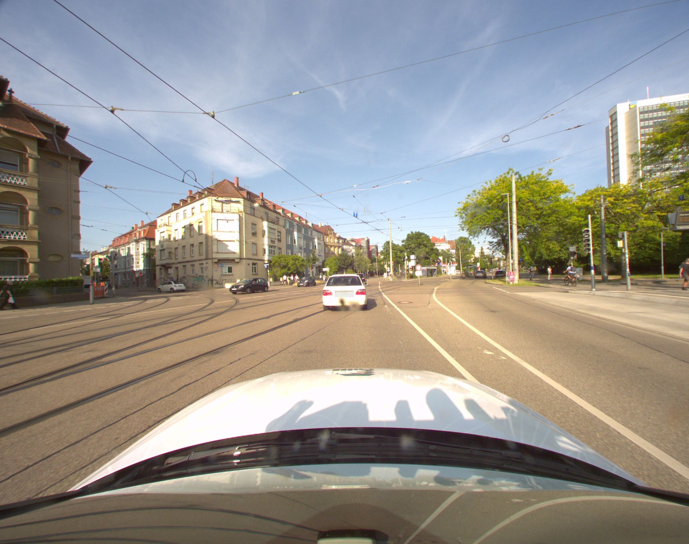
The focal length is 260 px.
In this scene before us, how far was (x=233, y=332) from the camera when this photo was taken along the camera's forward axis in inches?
272

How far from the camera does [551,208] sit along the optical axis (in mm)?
28430

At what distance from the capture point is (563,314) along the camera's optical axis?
27.7 ft

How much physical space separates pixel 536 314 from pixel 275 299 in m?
13.4

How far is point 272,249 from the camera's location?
160ft

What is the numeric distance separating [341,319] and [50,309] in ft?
58.7

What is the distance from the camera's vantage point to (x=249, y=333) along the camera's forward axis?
673 cm

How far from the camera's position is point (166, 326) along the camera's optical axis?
26.2 ft

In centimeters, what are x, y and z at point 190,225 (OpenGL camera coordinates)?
(-2695, 753, -4377)

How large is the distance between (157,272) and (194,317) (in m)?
54.0

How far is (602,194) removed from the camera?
26.6m

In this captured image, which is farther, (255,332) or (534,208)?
(534,208)

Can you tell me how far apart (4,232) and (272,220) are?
34404 mm

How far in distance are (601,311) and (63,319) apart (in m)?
20.1

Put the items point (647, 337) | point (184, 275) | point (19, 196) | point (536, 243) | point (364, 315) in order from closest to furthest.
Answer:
point (647, 337), point (364, 315), point (19, 196), point (536, 243), point (184, 275)

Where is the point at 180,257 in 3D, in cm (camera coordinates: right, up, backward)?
(-3018, 226, -4597)

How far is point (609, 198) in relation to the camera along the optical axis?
84.9 ft

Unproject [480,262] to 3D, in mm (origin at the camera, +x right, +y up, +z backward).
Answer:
(40671, 2469, -79920)

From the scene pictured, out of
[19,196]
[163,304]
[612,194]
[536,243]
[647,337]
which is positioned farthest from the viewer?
[536,243]

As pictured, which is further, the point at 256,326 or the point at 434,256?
the point at 434,256

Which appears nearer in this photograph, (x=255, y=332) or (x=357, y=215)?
(x=255, y=332)

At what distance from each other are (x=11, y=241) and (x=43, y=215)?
12.0 ft

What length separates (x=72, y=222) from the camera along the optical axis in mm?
22569
